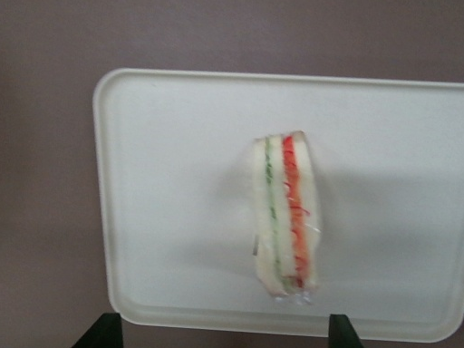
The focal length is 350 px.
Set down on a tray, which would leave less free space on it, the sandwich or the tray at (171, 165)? the tray
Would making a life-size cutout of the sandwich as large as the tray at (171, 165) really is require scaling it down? no
